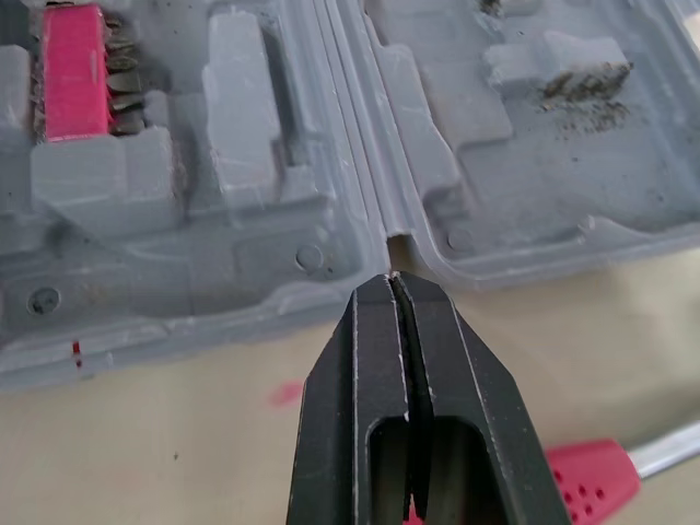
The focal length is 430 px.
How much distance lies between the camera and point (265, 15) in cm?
13.8

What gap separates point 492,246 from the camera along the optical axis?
0.129 metres

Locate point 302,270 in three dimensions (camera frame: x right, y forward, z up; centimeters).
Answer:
(-1.4, 11.8, -0.2)

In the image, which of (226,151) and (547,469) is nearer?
(547,469)

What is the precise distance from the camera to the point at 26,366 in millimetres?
96

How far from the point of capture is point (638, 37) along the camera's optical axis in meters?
0.161

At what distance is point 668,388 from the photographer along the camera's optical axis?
130 mm

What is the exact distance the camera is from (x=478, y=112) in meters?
0.145

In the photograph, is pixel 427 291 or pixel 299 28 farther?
pixel 299 28

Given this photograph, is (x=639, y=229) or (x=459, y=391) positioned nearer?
(x=459, y=391)

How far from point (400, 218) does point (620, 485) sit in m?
0.089

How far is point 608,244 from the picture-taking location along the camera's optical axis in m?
0.123

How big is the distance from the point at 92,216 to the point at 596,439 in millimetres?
150

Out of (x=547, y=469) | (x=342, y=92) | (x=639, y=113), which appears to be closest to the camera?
(x=547, y=469)

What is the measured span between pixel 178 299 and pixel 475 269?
0.079 m

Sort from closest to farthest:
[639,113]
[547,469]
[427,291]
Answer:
[547,469] → [427,291] → [639,113]

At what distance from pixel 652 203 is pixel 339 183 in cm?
10.7

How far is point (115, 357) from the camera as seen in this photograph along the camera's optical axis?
0.098m

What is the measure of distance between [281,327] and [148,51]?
97 millimetres

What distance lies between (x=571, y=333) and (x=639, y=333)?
24 mm

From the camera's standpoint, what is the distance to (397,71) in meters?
0.133

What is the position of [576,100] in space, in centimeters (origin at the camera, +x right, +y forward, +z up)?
(8.1, 15.5, 5.9)

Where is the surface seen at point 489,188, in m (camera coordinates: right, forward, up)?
(0.044, 0.137, 0.024)
